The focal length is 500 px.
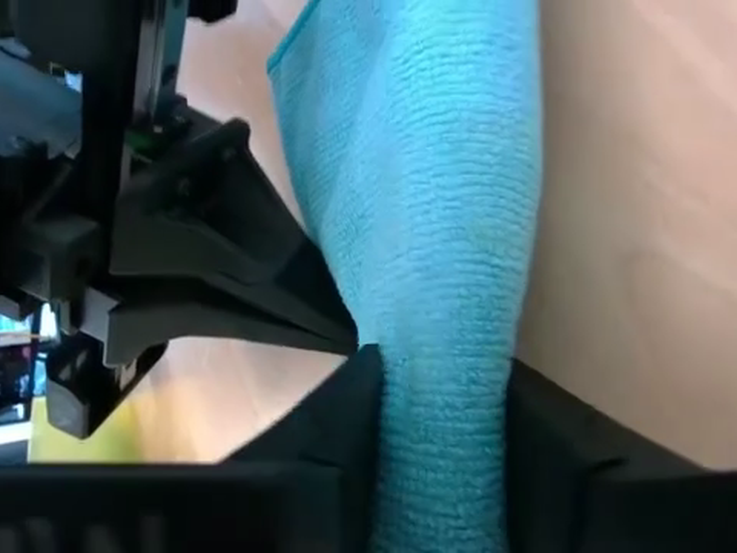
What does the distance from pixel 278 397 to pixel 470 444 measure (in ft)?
0.402

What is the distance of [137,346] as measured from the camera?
15.3 centimetres

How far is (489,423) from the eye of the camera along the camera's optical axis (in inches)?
3.34

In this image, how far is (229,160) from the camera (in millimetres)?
157

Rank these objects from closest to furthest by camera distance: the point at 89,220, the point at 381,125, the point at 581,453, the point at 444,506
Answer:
1. the point at 581,453
2. the point at 444,506
3. the point at 381,125
4. the point at 89,220

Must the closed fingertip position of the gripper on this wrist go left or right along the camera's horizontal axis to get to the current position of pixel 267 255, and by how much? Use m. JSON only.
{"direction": "left", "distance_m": 0.043}

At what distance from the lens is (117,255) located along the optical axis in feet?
0.446

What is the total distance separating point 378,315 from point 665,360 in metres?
0.052

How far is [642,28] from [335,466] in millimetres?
88

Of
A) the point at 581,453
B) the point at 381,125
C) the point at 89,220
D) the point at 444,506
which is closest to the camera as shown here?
the point at 581,453

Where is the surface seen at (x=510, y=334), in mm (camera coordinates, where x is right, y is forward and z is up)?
(26, 89, -10)

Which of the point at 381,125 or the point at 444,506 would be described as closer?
the point at 444,506

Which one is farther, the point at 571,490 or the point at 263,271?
the point at 263,271

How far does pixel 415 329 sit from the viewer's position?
0.090 m

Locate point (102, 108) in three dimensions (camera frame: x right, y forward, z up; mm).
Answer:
(-66, 125, 42)

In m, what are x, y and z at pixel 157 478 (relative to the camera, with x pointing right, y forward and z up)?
(-0.015, 0.035, -0.014)

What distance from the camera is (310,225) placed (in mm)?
148

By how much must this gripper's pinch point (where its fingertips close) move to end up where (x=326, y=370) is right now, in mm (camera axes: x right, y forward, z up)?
(-28, 58, -11)

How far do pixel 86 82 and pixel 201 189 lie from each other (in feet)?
0.127

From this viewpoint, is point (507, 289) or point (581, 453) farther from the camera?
point (507, 289)

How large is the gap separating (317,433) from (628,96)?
0.258ft

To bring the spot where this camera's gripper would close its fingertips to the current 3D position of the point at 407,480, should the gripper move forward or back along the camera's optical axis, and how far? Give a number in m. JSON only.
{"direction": "back", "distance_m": 0.022}

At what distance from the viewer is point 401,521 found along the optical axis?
8.6cm

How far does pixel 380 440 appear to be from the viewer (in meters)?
0.089

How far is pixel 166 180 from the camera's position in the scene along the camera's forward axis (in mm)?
137

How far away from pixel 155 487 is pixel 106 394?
16.3 centimetres

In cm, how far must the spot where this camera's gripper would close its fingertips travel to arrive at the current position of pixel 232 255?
6.7
